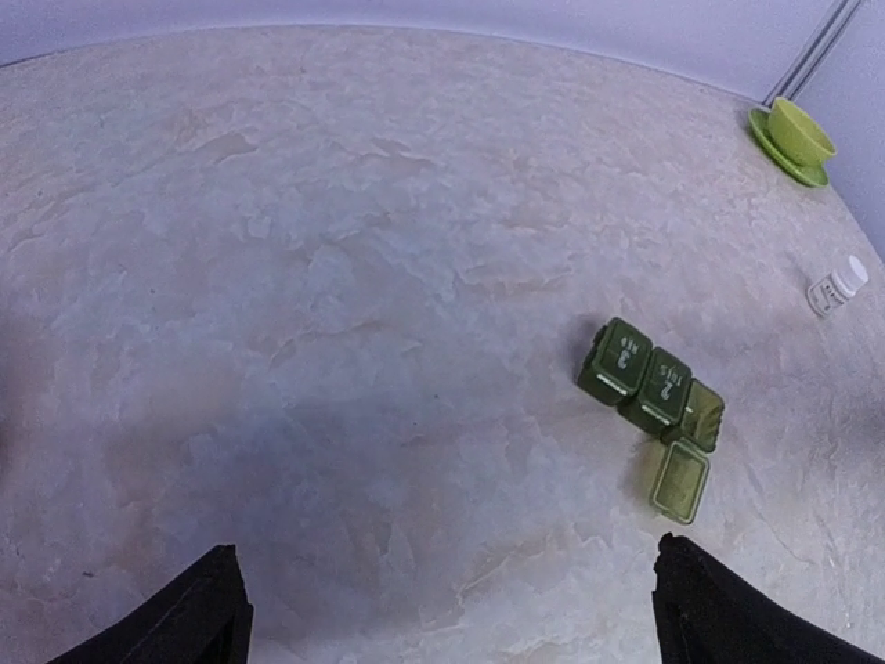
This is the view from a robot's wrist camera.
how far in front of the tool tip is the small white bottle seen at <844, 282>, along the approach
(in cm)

24.9

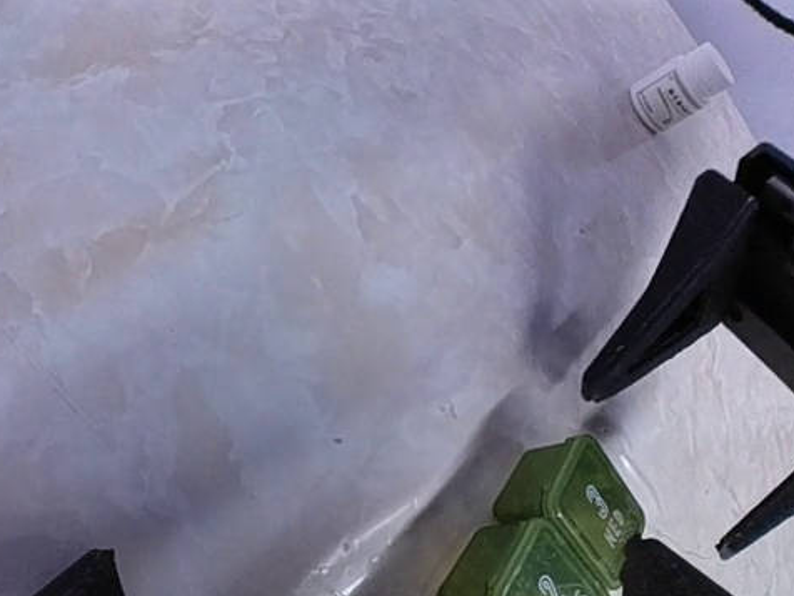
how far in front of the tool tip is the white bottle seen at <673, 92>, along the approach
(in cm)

24.8

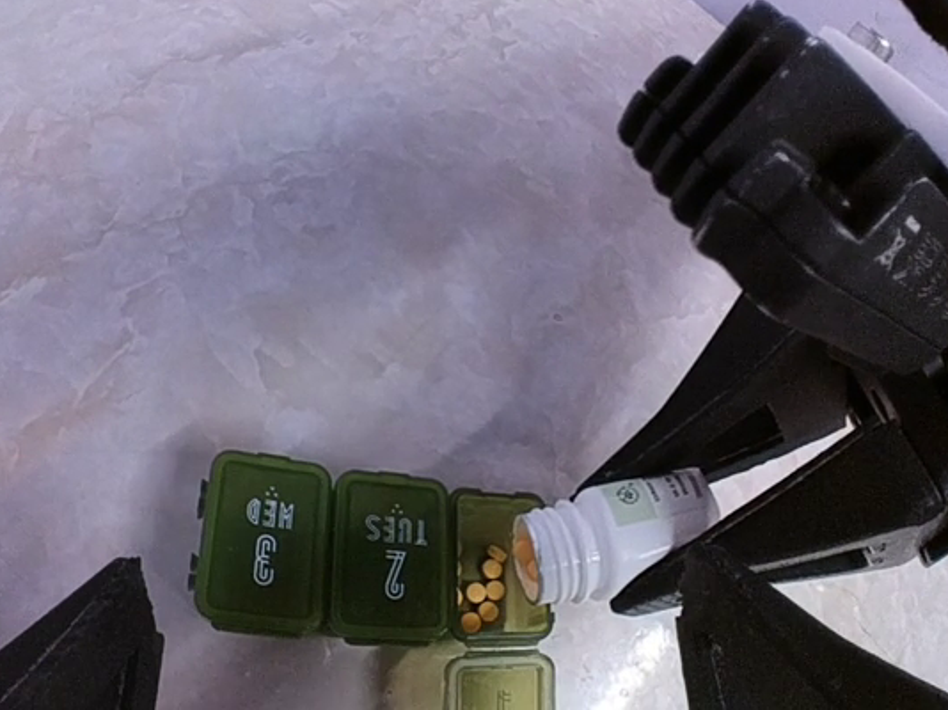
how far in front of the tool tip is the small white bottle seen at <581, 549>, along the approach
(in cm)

2.5

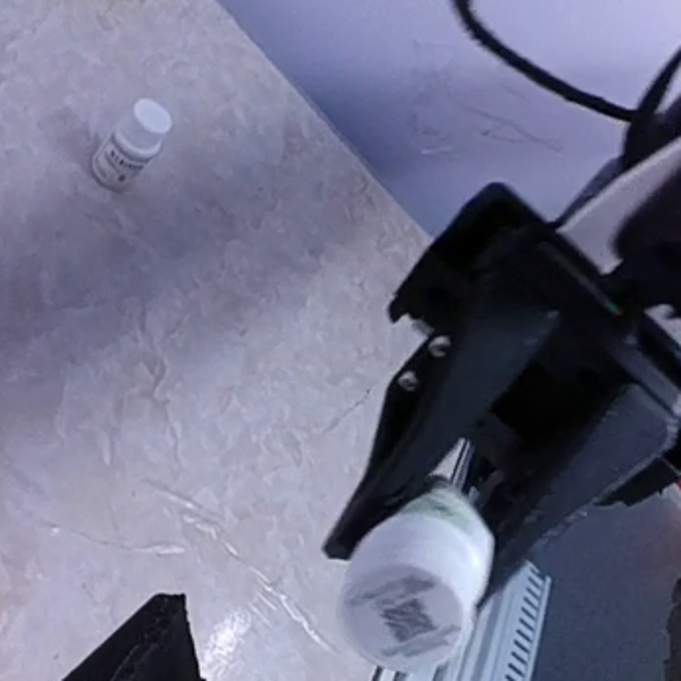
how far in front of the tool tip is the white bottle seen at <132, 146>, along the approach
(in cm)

34.4

